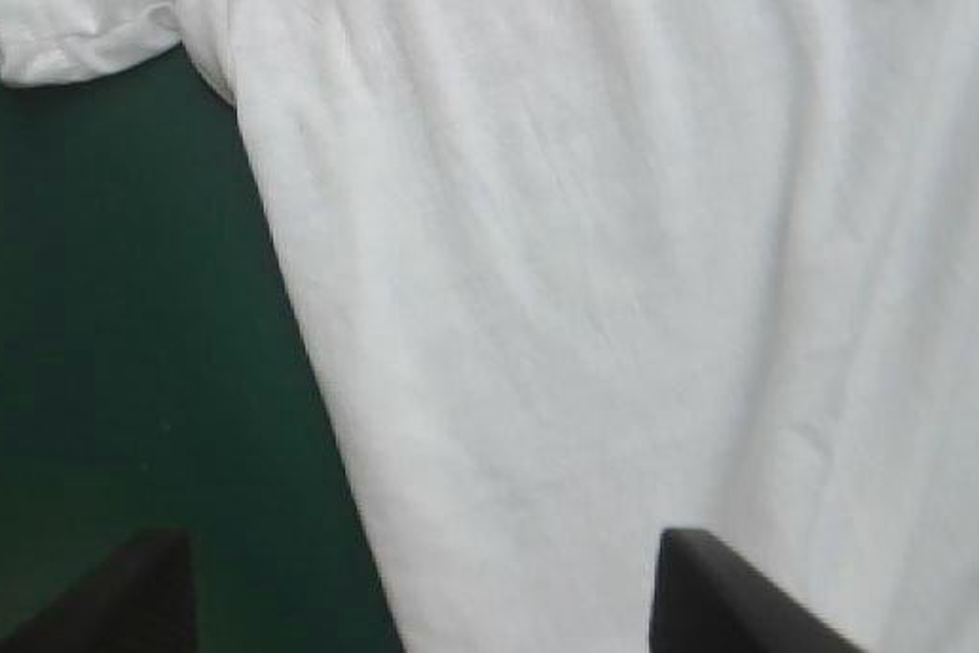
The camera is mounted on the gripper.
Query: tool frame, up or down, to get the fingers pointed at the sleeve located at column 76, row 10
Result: up
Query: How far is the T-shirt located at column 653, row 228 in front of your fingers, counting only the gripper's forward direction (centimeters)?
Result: approximately 16.8 cm
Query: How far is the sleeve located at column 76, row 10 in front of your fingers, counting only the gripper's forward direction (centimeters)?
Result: approximately 21.4 cm
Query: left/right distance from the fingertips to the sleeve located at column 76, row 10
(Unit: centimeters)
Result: 10.7 cm left
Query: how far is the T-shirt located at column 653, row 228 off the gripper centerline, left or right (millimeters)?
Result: 68 mm right
